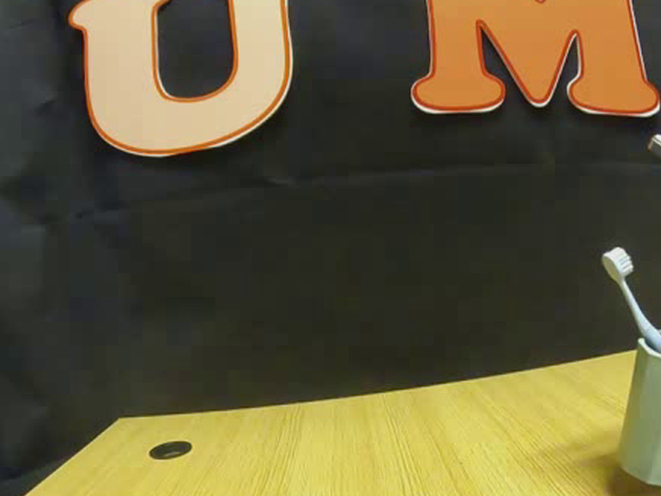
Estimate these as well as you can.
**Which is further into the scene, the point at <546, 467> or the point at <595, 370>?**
The point at <595, 370>, it's more distant.

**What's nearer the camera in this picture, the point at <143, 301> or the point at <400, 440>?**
The closer one is the point at <400, 440>.

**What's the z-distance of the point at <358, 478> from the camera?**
Approximately 421 mm.

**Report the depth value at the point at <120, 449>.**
It's roughly 515 mm from the lens.

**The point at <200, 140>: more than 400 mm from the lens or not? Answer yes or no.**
Yes

